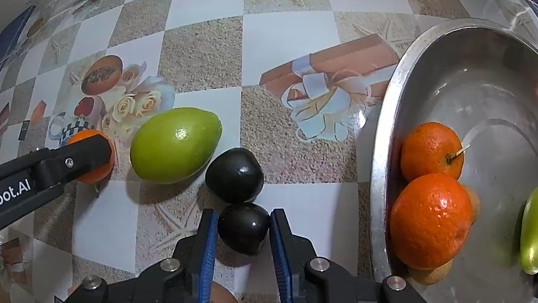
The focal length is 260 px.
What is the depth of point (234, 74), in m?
0.164
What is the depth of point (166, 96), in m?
0.174
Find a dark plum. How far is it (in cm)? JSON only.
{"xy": [243, 226], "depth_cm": 11.6}
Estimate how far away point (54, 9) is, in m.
0.297
